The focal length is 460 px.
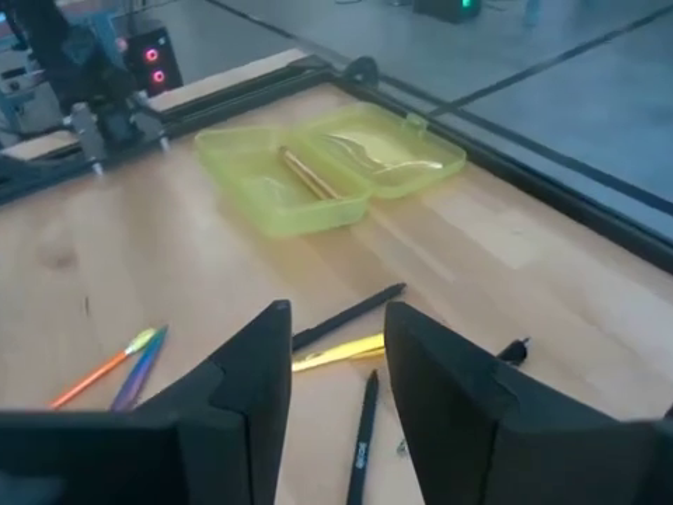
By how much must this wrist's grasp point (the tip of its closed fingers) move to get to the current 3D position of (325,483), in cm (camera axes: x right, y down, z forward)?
(-0.8, 14.6, 21.5)

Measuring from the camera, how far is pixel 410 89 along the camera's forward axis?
9.148 feet

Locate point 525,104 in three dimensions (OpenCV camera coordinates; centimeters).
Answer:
(100.0, -79.1, 252.9)

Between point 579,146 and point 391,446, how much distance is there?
2240mm

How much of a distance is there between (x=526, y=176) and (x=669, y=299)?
19.0 cm

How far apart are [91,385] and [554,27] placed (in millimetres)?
3703

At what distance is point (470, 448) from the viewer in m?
0.066

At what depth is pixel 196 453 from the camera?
0.144ft

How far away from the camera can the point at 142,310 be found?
17.83 inches

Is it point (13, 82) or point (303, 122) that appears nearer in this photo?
point (303, 122)

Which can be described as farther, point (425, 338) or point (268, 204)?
point (268, 204)

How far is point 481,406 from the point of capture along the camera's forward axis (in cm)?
6.3

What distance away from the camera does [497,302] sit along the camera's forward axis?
43.3 cm

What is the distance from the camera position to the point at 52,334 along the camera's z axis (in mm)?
437

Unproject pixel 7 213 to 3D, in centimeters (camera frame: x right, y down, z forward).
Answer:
(-46.2, -5.4, 59.8)

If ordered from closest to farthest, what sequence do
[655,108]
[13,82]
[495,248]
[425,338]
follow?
[425,338]
[495,248]
[655,108]
[13,82]

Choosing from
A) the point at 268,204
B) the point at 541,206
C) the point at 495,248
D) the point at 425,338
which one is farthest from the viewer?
the point at 541,206

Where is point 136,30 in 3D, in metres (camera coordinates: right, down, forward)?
(-1.139, -1.270, 2.490)

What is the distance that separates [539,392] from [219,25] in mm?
4473

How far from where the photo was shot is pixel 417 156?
615mm

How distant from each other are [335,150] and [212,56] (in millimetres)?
3248

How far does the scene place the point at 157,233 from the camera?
0.541 m

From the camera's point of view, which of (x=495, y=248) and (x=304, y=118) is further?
(x=304, y=118)

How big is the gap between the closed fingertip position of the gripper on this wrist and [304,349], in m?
0.307

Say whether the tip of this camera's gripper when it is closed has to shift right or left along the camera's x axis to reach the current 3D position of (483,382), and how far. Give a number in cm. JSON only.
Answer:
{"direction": "right", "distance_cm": 2.1}

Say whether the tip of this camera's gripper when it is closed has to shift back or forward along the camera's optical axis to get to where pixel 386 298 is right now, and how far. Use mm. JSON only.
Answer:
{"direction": "forward", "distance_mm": 331}

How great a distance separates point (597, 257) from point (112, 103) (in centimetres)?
64.1
